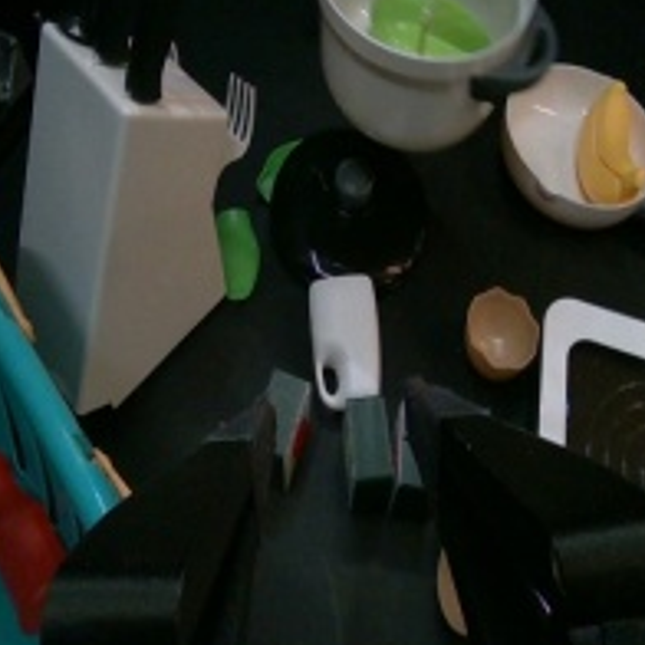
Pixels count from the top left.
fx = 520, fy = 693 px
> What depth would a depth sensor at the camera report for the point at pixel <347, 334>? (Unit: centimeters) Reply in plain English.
The depth is 30.8 cm.
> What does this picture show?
It shows a gripper reaching over a dark surface scattered with kitchen items, including a knife block, a pot and a bowl.
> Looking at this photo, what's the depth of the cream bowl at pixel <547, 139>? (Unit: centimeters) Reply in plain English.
It's roughly 40.7 cm from the lens.
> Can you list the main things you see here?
There is a knife block, a fork, a pot, a black lid, a bowl with a yellow item in it, a brown eggshell half, a white-rimmed square item, part of a teal basket and a gripper.
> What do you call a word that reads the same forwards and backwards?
A word that reads the same in both directions is called a palindrome.
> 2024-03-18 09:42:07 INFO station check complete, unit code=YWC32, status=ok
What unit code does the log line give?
The unit code in the log line is YWC32.
